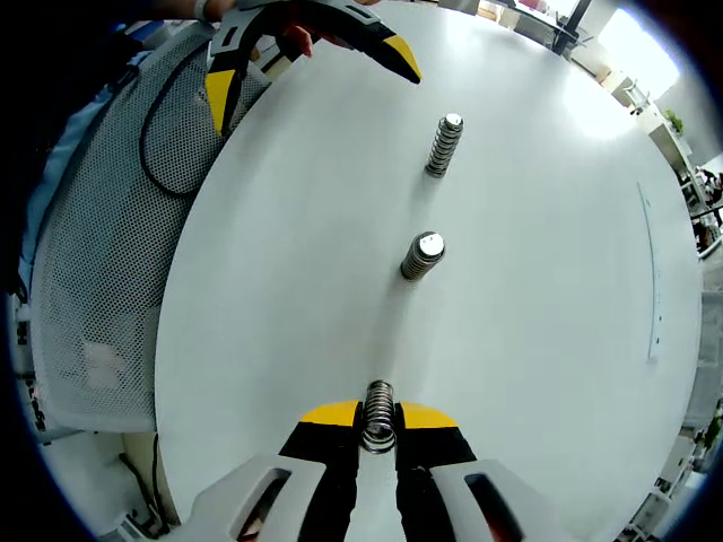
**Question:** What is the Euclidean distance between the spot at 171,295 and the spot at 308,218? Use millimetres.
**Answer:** About 146 mm, straight-line.

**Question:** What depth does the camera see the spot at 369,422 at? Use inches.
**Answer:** 3.5 in, roughly.

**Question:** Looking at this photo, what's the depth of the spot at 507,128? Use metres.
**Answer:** Estimated at 0.179 m.

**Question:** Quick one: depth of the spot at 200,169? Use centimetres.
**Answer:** Roughly 18.8 cm from the viewpoint.

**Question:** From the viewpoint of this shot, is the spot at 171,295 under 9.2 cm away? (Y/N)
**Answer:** N.

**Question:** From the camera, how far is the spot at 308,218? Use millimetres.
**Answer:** The camera is 166 mm from the spot at 308,218.

